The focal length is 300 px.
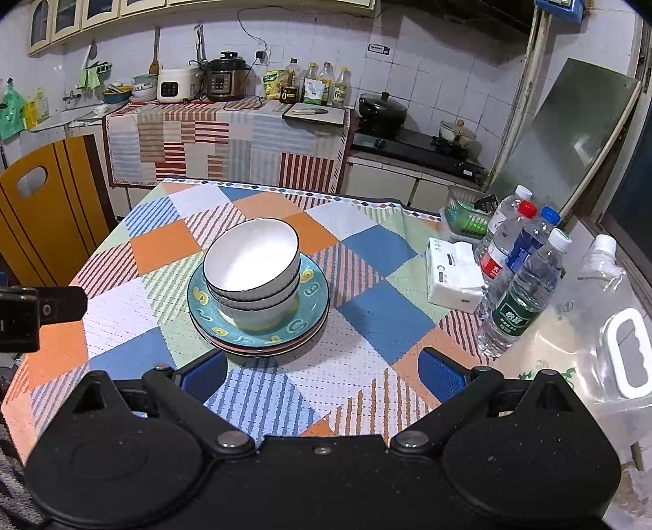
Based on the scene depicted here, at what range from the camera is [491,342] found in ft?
1.37

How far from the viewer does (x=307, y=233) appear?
23.68 inches

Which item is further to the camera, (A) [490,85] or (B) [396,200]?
(A) [490,85]

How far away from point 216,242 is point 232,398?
196mm

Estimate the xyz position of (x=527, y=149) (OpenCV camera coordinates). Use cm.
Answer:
(76.5, -49.7, 86.0)

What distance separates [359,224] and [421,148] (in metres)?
0.96

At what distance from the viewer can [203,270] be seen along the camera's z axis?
34.3 cm

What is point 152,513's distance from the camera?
0.106ft

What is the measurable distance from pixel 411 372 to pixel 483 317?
188 millimetres

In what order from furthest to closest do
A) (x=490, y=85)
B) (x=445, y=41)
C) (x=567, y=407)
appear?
(x=490, y=85), (x=445, y=41), (x=567, y=407)

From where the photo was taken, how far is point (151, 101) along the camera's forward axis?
1.34 m

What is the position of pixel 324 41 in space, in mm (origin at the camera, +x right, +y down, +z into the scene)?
(16, -1317, 1270)

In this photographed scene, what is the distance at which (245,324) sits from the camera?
1.225 feet

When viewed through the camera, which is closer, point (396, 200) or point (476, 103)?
point (396, 200)

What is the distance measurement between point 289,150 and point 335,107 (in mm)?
403

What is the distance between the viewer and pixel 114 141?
127.6 cm

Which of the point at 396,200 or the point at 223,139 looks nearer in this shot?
the point at 396,200

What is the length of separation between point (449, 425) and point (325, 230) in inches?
22.69

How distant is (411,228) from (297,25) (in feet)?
4.67

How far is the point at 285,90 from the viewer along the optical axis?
1.39 meters

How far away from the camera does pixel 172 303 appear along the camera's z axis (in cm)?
43.2

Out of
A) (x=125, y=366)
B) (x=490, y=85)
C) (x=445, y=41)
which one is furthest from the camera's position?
(x=490, y=85)

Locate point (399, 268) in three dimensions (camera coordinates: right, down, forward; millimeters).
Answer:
(146, -29, 563)
